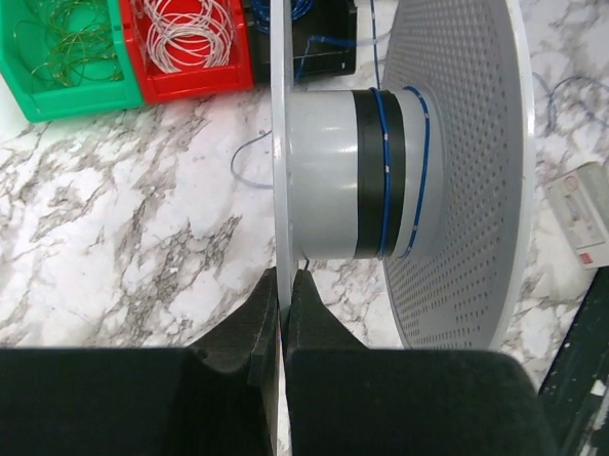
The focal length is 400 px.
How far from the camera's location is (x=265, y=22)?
49.8 cm

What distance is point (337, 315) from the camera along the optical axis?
1.420 ft

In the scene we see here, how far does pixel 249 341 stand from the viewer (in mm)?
82

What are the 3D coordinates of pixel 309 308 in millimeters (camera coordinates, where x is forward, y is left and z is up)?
(102, -1, -21)

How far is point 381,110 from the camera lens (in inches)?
6.37

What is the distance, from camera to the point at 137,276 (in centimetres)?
42.5

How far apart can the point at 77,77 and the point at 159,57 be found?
97mm

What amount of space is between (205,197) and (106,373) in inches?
16.96

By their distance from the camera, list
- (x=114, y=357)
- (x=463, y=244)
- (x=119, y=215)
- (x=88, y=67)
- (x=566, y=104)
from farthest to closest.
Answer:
(x=566, y=104)
(x=88, y=67)
(x=119, y=215)
(x=463, y=244)
(x=114, y=357)

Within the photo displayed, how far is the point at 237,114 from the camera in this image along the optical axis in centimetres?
47.6

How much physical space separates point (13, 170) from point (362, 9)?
46.2 cm

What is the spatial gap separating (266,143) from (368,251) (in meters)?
0.322

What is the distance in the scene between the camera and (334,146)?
0.512 ft

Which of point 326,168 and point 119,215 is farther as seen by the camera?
point 119,215

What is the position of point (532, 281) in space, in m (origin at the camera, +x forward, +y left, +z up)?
(0.461, -0.265, -0.062)

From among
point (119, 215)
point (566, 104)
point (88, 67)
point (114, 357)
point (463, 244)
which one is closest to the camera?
point (114, 357)

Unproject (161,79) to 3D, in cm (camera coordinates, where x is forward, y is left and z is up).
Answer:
(42.8, 15.3, 15.9)

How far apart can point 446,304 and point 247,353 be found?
10.5 cm

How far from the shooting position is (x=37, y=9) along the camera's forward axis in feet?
1.507

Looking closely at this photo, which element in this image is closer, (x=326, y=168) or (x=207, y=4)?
(x=326, y=168)

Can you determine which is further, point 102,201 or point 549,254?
point 549,254

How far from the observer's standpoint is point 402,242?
0.173m

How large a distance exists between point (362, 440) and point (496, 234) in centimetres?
11.1
